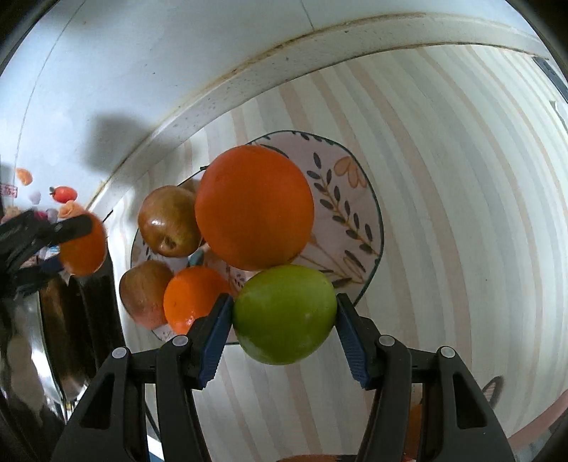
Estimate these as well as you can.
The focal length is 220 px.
The range from the camera to pixel column 268, row 257 is 120 millimeters.
The plate at column 355, row 199 sits 143 millimeters from the camera.
The real-world distance between the green apple at column 284, row 313 and the plate at column 355, row 199 is approximately 92 millimeters.
From the viewpoint of this photo, the green apple at column 284, row 313 is 92 millimeters away.
The distance from the camera to pixel column 338, row 236 is 154 millimeters.
As for pixel column 287, row 305 and pixel column 136, row 216, the farther away is pixel column 136, row 216.
The estimated depth of pixel column 359, row 156 from the camera is 163 millimeters.
From the look of it, pixel column 390, row 398 is 45 millimeters from the camera.
